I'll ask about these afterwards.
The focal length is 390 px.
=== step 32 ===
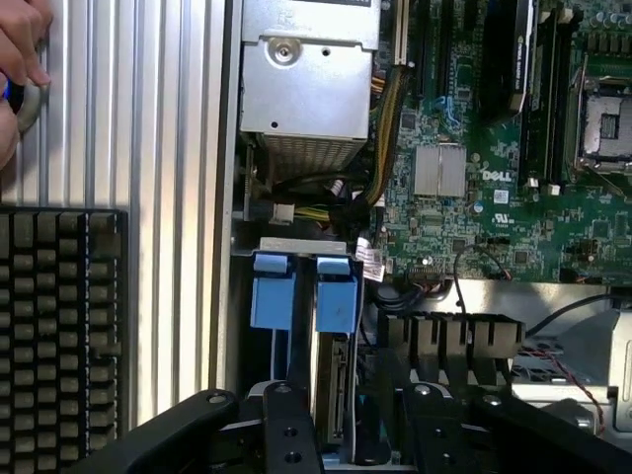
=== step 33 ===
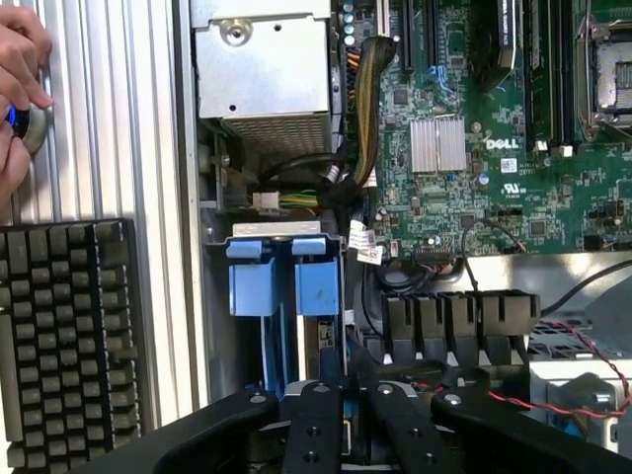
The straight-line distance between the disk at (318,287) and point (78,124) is 313 millimetres.
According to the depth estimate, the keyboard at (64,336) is 335 millimetres from the camera.
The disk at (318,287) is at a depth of 196 millimetres.
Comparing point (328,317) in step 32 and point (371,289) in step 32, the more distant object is point (371,289) in step 32.
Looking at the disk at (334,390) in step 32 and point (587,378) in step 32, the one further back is point (587,378) in step 32.
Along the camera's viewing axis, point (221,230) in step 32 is 186 millimetres out.
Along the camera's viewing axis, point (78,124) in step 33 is 365 millimetres out.
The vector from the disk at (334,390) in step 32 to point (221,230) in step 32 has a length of 106 millimetres.
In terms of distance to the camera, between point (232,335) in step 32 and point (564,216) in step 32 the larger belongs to point (564,216) in step 32.
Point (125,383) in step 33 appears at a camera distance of 335 millimetres.
